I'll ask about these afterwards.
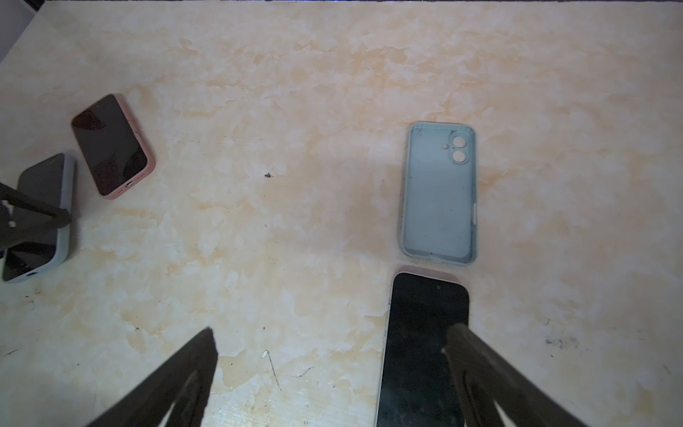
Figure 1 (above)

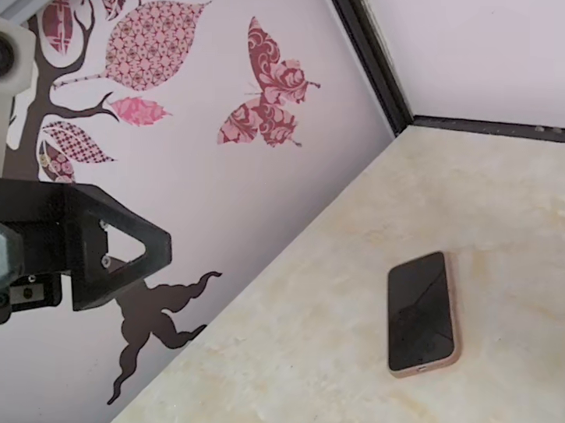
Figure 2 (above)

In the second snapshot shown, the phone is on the right.
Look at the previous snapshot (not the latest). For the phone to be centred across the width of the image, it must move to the right.
